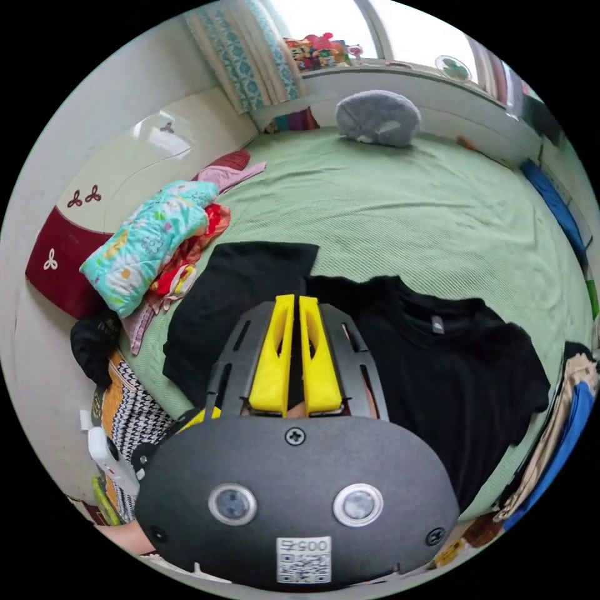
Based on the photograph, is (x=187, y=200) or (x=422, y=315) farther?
(x=187, y=200)

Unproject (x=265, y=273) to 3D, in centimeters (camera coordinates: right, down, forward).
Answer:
(-7.4, -6.2, 35.1)

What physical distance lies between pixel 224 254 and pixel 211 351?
0.242m

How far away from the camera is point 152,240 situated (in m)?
0.374

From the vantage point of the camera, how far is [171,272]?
1.476 ft

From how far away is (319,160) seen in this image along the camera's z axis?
1.921 ft

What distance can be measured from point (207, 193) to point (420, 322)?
0.753 m

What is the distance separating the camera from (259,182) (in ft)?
1.999

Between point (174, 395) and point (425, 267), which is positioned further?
point (174, 395)

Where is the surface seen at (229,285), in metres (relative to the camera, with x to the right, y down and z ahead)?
(-0.158, -0.040, 0.361)

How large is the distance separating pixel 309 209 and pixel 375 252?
0.233m

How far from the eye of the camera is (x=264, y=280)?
34.4cm

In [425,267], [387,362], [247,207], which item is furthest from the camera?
[247,207]

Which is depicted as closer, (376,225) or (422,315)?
(422,315)

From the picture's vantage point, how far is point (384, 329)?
266 millimetres

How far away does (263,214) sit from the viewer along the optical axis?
0.500 meters

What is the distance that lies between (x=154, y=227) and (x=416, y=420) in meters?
0.753

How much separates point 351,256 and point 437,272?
179mm

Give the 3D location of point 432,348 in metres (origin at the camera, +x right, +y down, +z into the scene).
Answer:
(0.211, 0.072, 0.229)

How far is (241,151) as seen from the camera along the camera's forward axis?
72.4cm

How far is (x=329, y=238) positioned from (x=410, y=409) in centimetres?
36.7

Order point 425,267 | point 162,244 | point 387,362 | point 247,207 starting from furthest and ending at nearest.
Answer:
point 247,207, point 162,244, point 425,267, point 387,362

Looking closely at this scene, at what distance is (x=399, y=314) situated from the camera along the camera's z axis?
264 mm
